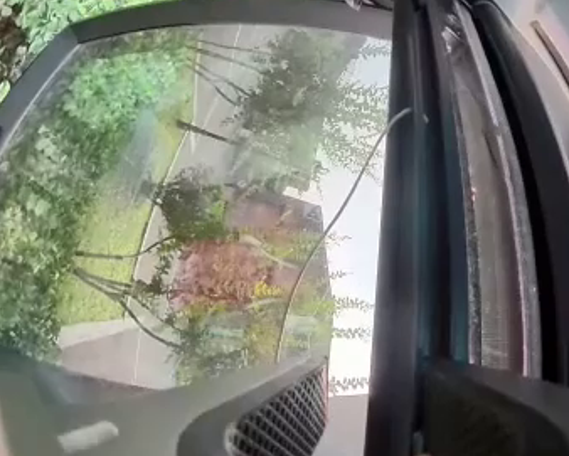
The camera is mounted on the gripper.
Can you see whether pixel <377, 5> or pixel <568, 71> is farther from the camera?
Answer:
Pixel <377, 5>
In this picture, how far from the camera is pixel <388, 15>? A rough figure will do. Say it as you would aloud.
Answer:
Thirty-two centimetres
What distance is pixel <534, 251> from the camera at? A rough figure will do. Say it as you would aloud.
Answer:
Thirteen centimetres
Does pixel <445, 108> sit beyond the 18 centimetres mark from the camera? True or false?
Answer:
False
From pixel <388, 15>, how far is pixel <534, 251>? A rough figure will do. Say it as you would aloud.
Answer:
Forty-two centimetres
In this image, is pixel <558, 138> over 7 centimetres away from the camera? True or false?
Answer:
True
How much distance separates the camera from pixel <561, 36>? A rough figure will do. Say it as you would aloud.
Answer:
Twenty-two centimetres
